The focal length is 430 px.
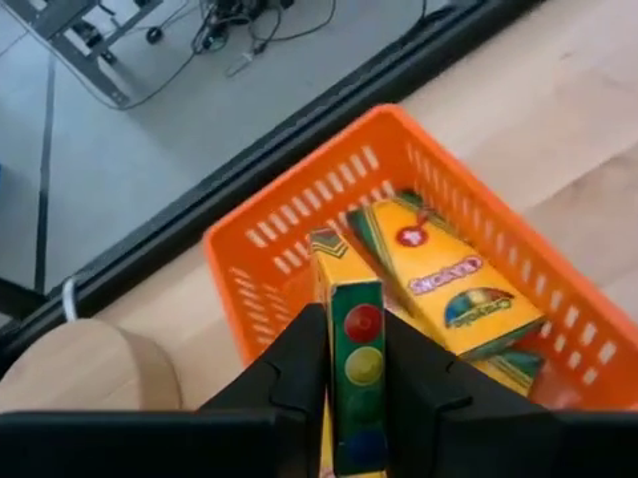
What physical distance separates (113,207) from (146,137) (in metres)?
0.406

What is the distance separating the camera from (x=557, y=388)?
159mm

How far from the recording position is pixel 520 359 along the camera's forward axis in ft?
0.527

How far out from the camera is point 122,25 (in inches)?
93.61

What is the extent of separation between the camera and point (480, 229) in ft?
0.562

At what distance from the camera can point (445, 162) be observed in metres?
0.171

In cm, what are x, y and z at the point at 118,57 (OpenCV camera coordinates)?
(-129.7, -117.6, 272.8)

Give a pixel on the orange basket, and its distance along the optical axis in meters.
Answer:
[269, 239], 0.222 meters

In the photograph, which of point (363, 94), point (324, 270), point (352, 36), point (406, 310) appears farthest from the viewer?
point (352, 36)

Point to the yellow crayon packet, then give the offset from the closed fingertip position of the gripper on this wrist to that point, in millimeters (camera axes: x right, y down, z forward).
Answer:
(455, 287), offset (49, -1, 66)

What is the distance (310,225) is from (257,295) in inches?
1.81

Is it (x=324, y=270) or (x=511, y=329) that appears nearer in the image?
(x=324, y=270)

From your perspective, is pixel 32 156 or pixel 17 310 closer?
pixel 17 310

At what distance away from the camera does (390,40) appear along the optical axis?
5.461ft

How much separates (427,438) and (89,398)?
0.214m

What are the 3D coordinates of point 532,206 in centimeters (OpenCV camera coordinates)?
(10.1, -1.5, 20.8)

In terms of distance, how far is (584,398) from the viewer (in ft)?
0.501

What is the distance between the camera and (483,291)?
0.559ft

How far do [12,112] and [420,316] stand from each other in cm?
386.6
